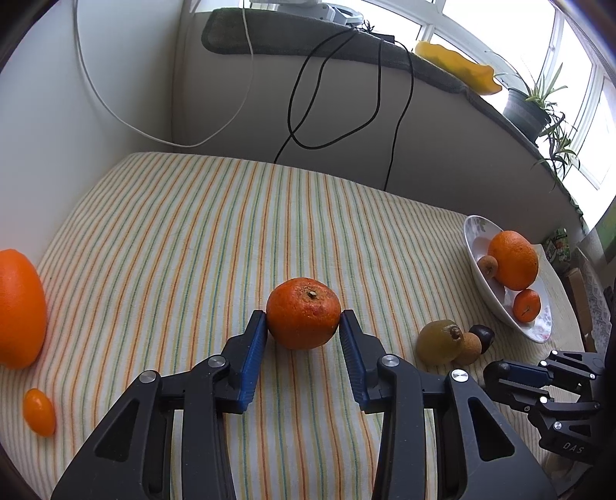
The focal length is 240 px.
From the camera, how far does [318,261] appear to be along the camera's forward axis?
0.17 metres

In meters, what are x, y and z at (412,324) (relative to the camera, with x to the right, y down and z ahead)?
(0.080, 0.050, 0.156)

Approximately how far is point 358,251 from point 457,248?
14.6 cm

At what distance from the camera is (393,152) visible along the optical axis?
1.213 ft

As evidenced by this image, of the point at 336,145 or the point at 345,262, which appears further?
the point at 336,145

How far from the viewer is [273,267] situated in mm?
160

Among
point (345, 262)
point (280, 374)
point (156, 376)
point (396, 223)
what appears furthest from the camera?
point (396, 223)

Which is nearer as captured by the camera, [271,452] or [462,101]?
[271,452]

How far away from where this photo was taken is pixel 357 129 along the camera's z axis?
33.3 cm

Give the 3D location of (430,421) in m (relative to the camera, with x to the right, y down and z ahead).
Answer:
(0.080, 0.105, 0.107)

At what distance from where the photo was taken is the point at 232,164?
0.746ft

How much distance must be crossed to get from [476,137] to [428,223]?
280 mm

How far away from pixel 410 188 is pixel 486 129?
21.7 cm

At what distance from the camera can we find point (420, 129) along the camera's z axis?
1.087 ft

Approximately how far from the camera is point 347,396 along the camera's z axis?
0.12 metres

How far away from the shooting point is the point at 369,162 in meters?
0.39

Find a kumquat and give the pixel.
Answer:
[38,412]

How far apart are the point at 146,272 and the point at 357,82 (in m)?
0.35

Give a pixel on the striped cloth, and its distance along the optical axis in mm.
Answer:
(192,238), 158 mm

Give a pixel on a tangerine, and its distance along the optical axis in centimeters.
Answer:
(303, 319), 10.6 centimeters
